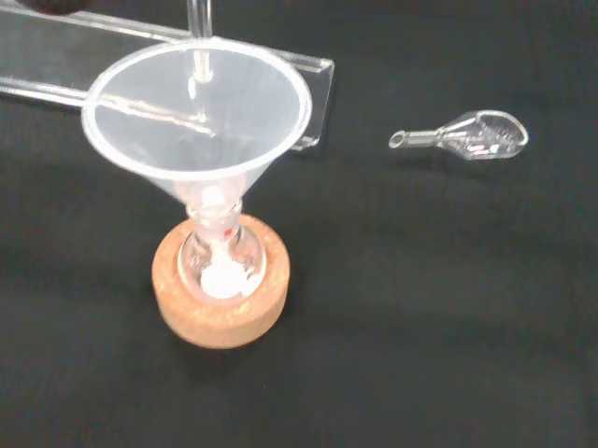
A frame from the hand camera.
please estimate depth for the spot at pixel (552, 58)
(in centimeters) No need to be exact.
53 cm
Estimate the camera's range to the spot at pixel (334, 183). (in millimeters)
414 mm
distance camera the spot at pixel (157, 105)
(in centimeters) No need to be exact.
26 cm
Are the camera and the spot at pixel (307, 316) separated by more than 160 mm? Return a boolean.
True
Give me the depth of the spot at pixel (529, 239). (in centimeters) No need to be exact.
40 cm
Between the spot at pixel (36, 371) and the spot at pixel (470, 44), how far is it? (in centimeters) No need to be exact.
44 cm
